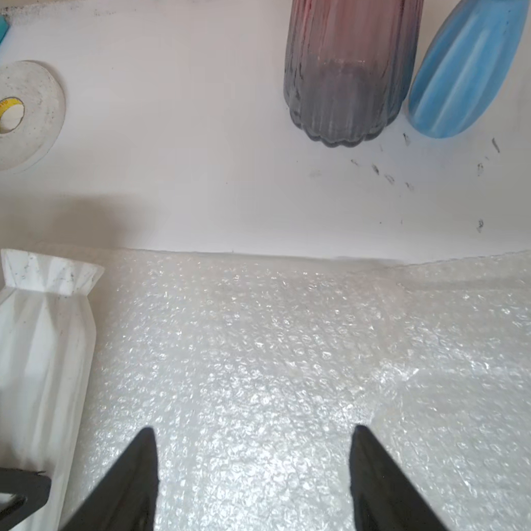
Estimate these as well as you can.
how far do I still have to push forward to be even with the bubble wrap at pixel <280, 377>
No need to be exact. 14 cm
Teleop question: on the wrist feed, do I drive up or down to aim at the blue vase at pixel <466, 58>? up
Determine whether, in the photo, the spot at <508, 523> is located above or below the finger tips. below
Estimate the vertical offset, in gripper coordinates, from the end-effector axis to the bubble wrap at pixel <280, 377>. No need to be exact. 12 cm down
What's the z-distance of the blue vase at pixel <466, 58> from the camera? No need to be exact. 22 cm
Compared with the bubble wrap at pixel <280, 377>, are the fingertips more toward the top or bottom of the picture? bottom
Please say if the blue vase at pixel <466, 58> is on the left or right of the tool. right
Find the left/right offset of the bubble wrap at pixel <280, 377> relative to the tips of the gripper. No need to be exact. 3 cm to the right
